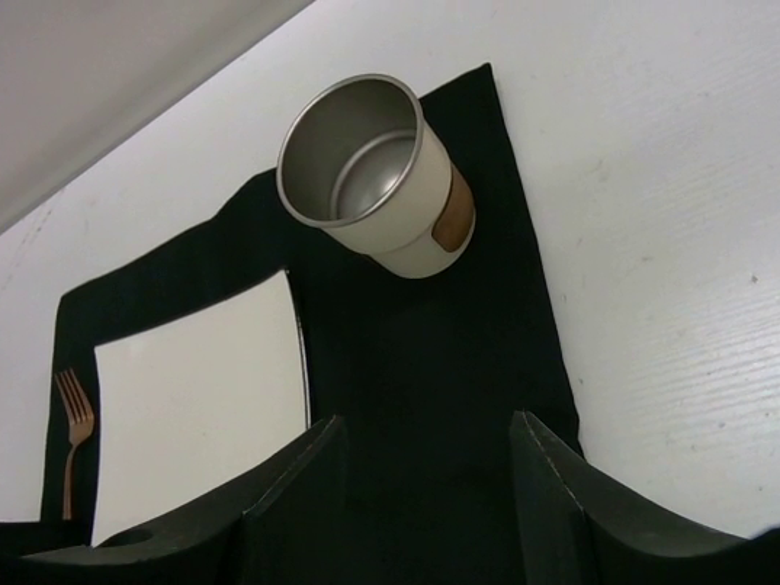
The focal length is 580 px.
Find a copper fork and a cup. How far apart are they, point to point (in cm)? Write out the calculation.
Copper fork: pixel (79, 412), depth: about 46.5 cm
Cup: pixel (366, 173), depth: about 30.9 cm
Offset in the image plane: about 29.6 cm
Depth offset = 46.5 - 30.9 = 15.6 cm
Total distance = sqrt(offset in the image plane^2 + depth offset^2) = sqrt(29.6^2 + 15.6^2) = 33.5 cm
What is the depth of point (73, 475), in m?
0.451
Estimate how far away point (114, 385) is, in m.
0.429
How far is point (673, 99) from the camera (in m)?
0.280
